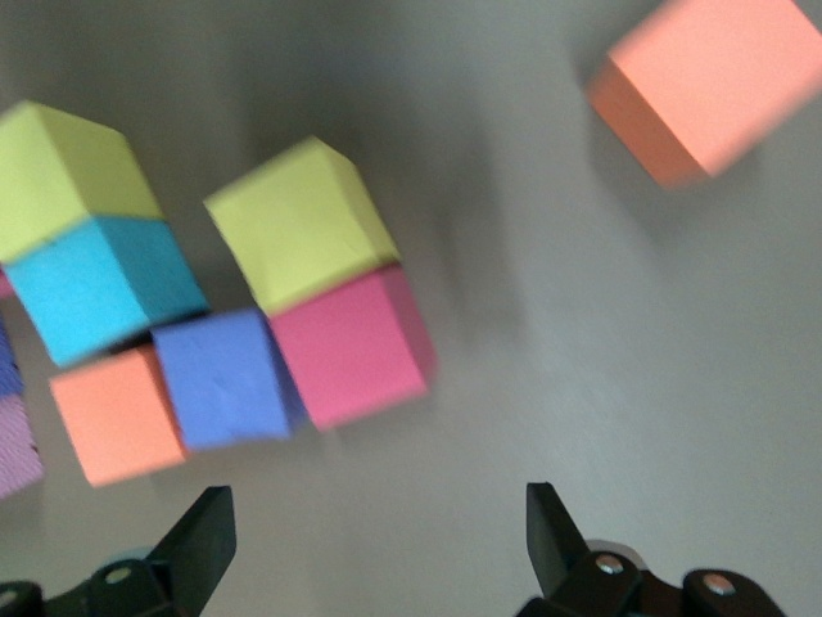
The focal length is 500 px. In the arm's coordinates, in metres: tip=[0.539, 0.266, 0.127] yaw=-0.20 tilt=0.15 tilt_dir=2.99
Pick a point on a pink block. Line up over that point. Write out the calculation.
Pink block: pixel (355, 343)
Where the gripper would land: (427, 384)
Error right in the picture: about -0.026 m
Error up in the picture: about 0.036 m
Picture right, in the arm's axes = (cos(yaw), sin(yaw)) = (cos(-0.20), sin(-0.20)) = (0.980, -0.199)
Picture up, in the arm's axes = (-sin(yaw), cos(yaw)) = (0.199, 0.980)
Move = error right * picture right + error up * picture up = -0.026 * (0.980, -0.199) + 0.036 * (0.199, 0.980) = (-0.018, 0.040) m
Goal = tip + move = (0.539, 0.266) + (-0.018, 0.040) = (0.521, 0.306) m
Distance to move = sqrt((-0.018)^2 + 0.040^2) = 0.044 m
Lined up before moving (within 0.02 m)? 0.044 >= 0.02, so no
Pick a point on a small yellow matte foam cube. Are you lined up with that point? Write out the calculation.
Small yellow matte foam cube: pixel (69, 170)
Where the gripper would land: (427, 384)
Error right in the picture: about -0.167 m
Error up in the picture: about 0.120 m
Picture right, in the arm's axes = (cos(yaw), sin(yaw)) = (cos(-0.20), sin(-0.20)) = (0.980, -0.199)
Picture up, in the arm's axes = (-sin(yaw), cos(yaw)) = (0.199, 0.980)
Move = error right * picture right + error up * picture up = -0.167 * (0.980, -0.199) + 0.120 * (0.199, 0.980) = (-0.140, 0.151) m
Goal = tip + move = (0.539, 0.266) + (-0.140, 0.151) = (0.399, 0.417) m
Distance to move = sqrt((-0.140)^2 + 0.151^2) = 0.206 m
Lined up (within 0.02 m)? 0.206 >= 0.02, so no
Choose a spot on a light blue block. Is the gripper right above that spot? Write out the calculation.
Light blue block: pixel (112, 279)
Where the gripper would land: (427, 384)
Error right in the picture: about -0.149 m
Error up in the picture: about 0.067 m
Picture right, in the arm's axes = (cos(yaw), sin(yaw)) = (cos(-0.20), sin(-0.20)) = (0.980, -0.199)
Picture up, in the arm's axes = (-sin(yaw), cos(yaw)) = (0.199, 0.980)
Move = error right * picture right + error up * picture up = -0.149 * (0.980, -0.199) + 0.067 * (0.199, 0.980) = (-0.133, 0.095) m
Goal = tip + move = (0.539, 0.266) + (-0.133, 0.095) = (0.406, 0.361) m
Distance to move = sqrt((-0.133)^2 + 0.095^2) = 0.163 m
Lined up (within 0.02 m)? 0.163 >= 0.02, so no
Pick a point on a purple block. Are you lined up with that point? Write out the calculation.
Purple block: pixel (21, 468)
Where the gripper would land: (427, 384)
Error right in the picture: about -0.267 m
Error up in the picture: about -0.060 m
Picture right, in the arm's axes = (cos(yaw), sin(yaw)) = (cos(-0.20), sin(-0.20)) = (0.980, -0.199)
Picture up, in the arm's axes = (-sin(yaw), cos(yaw)) = (0.199, 0.980)
Move = error right * picture right + error up * picture up = -0.267 * (0.980, -0.199) + (-0.060) * (0.199, 0.980) = (-0.274, -0.006) m
Goal = tip + move = (0.539, 0.266) + (-0.274, -0.006) = (0.265, 0.260) m
Distance to move = sqrt((-0.274)^2 + (-0.006)^2) = 0.274 m
Lined up (within 0.02 m)? 0.274 >= 0.02, so no
